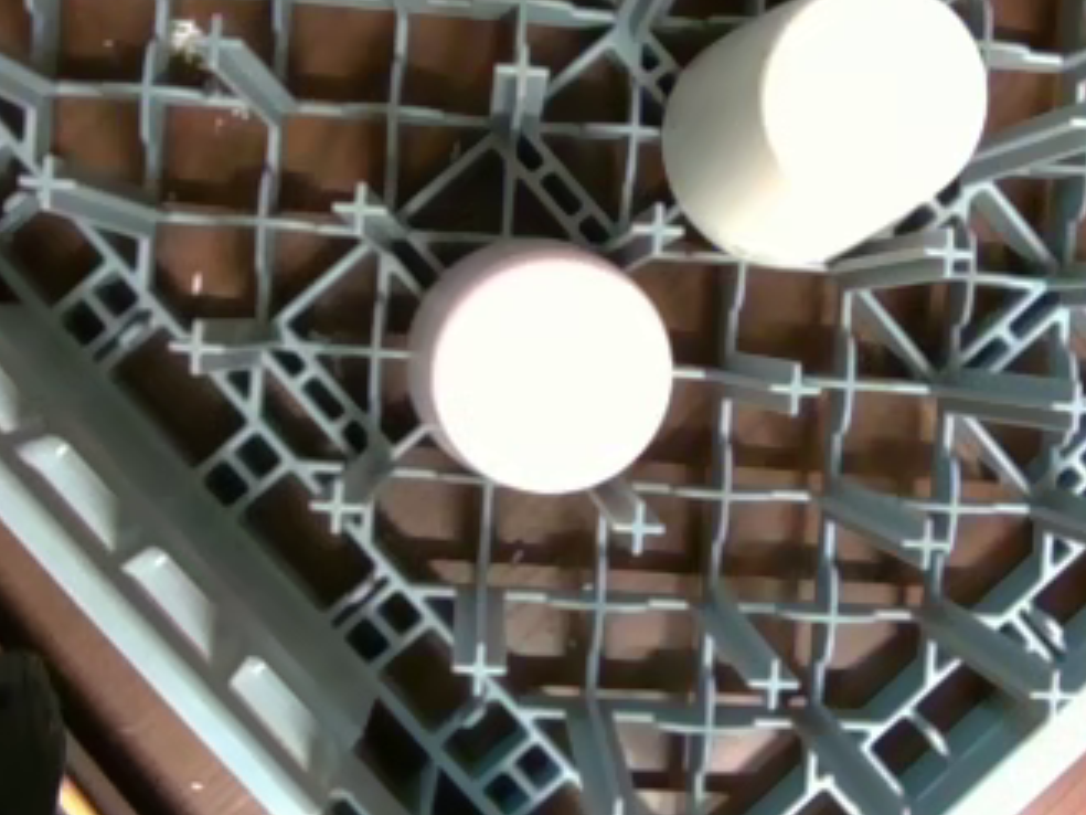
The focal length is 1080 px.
Does the left side of the frame lie nearer to the white cup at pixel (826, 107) than the right side does?

no

If someone accidentally deleted half the image and the white cup survived, which half went, left or right?

left

